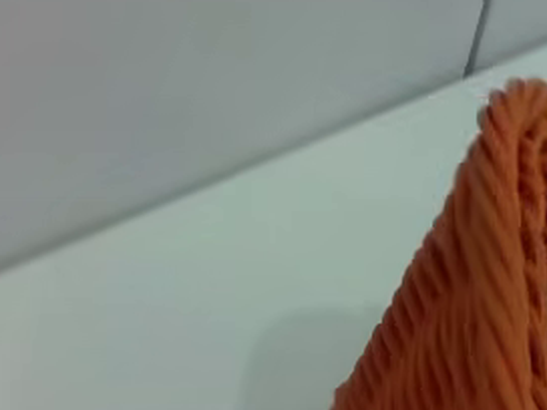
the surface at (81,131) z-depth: 40.1 cm
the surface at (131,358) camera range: 39.9 cm
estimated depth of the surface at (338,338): 41.3 cm
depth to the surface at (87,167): 41.5 cm
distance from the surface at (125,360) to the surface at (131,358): 0.2 cm
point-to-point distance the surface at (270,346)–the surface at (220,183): 7.8 cm
